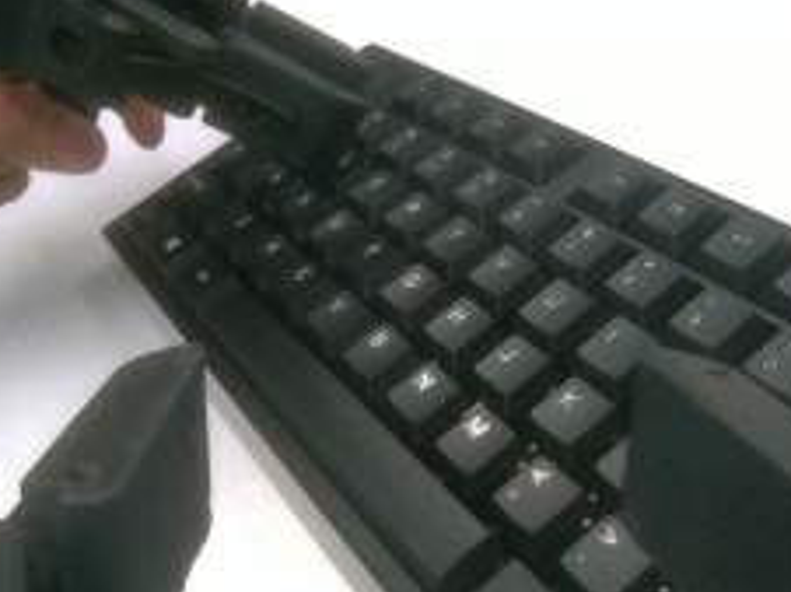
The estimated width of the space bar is 0.6 inches.
